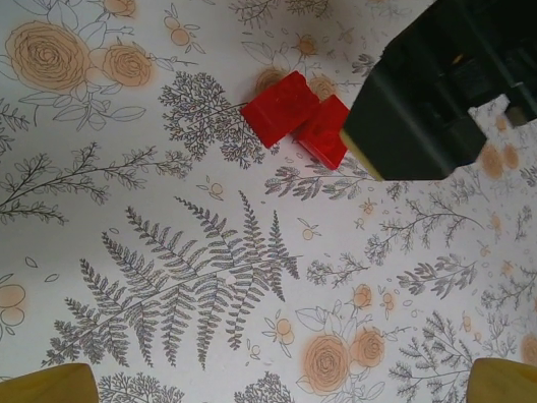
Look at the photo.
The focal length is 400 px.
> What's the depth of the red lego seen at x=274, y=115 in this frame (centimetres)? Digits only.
26.5
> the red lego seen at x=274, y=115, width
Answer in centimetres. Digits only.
3.1
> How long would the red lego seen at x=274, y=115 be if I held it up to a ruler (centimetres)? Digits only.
5.0
